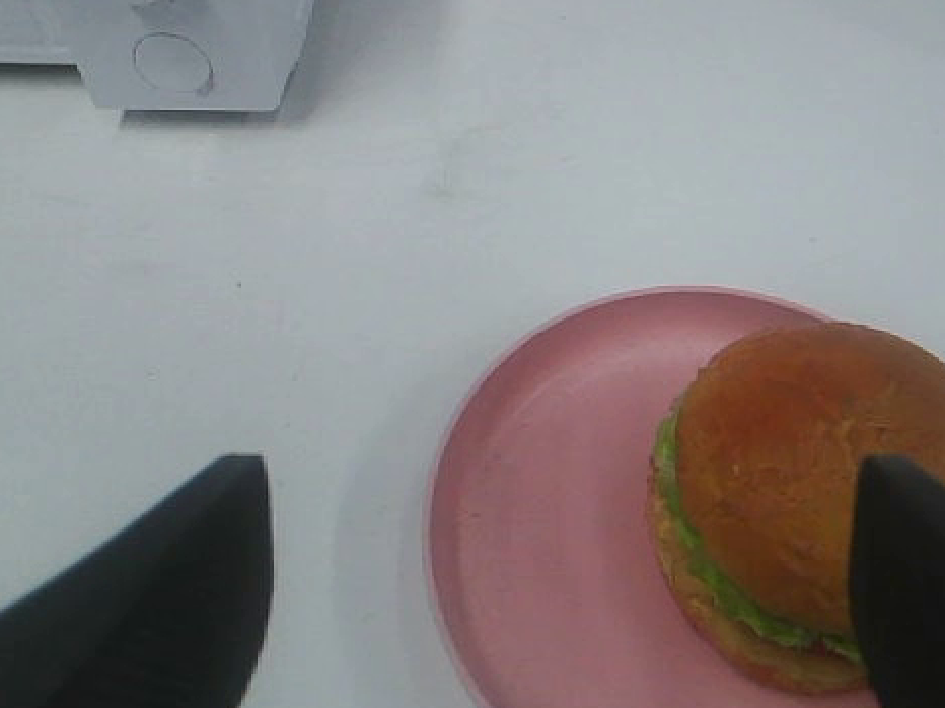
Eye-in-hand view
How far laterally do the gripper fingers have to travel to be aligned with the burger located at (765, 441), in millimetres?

63 mm to the right

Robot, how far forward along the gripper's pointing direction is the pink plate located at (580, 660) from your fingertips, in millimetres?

Approximately 173 mm

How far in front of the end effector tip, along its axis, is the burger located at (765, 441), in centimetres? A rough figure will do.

Approximately 16 cm

